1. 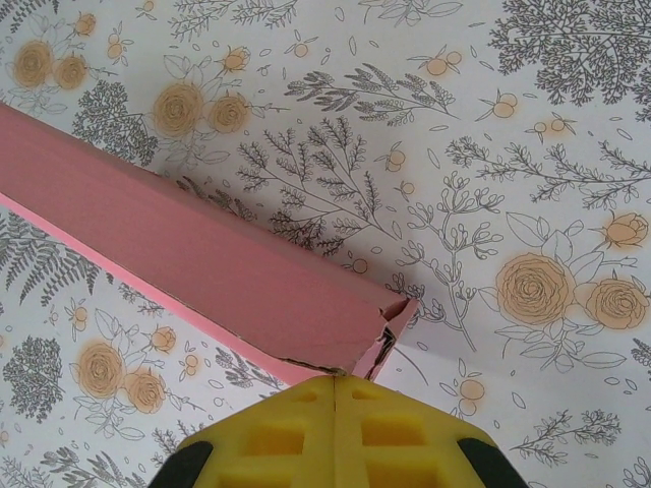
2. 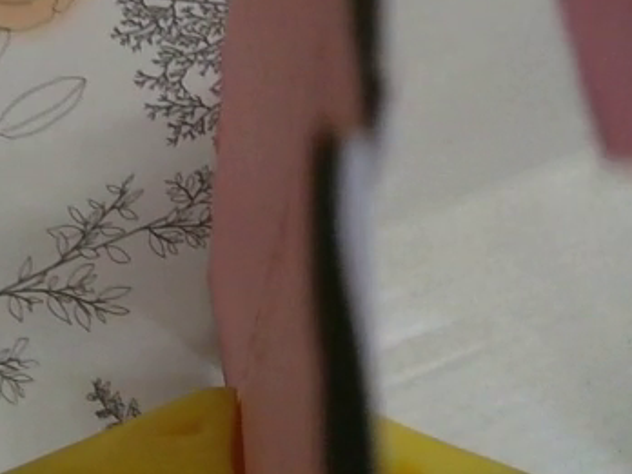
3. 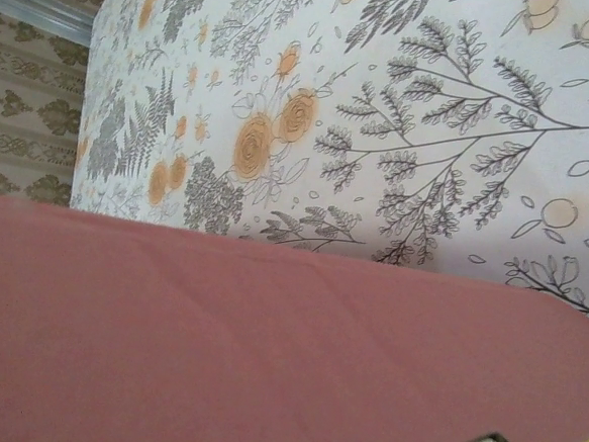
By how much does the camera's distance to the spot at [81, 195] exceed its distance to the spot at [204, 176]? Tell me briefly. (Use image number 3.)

29.0 cm.

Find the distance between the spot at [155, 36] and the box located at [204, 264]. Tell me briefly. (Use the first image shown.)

Around 25.2 cm, point to point.

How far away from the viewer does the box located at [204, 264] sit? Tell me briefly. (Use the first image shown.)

Looks like 12.1 cm.

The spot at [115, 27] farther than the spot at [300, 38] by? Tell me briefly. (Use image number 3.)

by 33.8 cm

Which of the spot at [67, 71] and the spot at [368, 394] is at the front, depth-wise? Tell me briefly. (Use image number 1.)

The spot at [368, 394] is nearer.

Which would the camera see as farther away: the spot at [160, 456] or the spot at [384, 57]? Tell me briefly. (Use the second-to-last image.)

The spot at [384, 57] is more distant.

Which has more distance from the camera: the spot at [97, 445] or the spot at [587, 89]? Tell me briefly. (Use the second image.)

The more distant is the spot at [587, 89].

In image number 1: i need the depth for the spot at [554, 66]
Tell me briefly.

Somewhere near 22.3 cm.

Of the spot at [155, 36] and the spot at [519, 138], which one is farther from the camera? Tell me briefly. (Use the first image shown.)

the spot at [155, 36]

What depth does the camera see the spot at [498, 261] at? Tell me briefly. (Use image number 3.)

It's roughly 12.4 cm from the lens.

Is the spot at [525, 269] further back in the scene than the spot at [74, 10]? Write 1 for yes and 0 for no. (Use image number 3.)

0

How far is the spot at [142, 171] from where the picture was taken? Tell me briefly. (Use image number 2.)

Depth: 14.2 cm.

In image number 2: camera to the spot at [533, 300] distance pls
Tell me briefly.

That's 16.2 cm.

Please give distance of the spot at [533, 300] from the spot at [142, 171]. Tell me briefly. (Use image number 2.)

It's about 8.9 cm.

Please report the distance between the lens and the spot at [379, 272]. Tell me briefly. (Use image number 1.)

About 23.9 cm.

